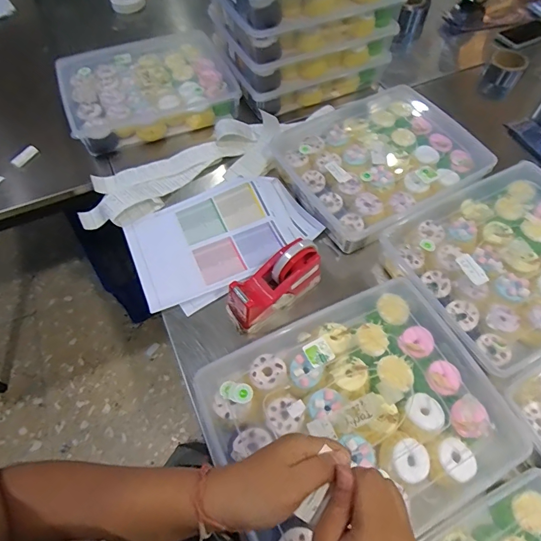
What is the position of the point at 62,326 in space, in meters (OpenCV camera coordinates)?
(-0.767, 0.209, 1.396)

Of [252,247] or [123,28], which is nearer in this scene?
[252,247]

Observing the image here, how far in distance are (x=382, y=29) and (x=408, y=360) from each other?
2.386ft

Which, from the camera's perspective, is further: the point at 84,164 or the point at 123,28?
the point at 123,28

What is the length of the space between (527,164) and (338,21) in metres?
0.476

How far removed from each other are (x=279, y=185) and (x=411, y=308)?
0.357 meters

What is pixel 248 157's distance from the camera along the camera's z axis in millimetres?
792

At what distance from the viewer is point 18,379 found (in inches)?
50.79

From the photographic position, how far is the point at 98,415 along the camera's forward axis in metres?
1.250

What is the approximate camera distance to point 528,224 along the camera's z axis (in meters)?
0.648

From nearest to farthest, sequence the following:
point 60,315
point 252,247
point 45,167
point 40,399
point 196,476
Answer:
point 196,476
point 252,247
point 45,167
point 40,399
point 60,315

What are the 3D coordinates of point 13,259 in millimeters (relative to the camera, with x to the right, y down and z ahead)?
(-1032, -44, 1519)

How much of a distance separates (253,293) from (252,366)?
0.111m

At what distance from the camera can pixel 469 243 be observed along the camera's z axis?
0.634 metres

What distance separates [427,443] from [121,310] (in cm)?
122.7

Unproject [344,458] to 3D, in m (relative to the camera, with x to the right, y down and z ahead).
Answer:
(0.058, 0.146, 0.289)

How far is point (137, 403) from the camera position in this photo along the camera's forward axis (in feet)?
4.183

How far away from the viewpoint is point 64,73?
34.40 inches

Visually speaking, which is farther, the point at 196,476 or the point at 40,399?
the point at 40,399

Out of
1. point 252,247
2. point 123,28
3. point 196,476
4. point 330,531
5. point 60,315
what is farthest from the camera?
point 60,315

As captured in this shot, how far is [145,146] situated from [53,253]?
92.3 cm

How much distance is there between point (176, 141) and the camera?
2.847 feet

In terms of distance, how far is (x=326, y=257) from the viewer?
683 millimetres
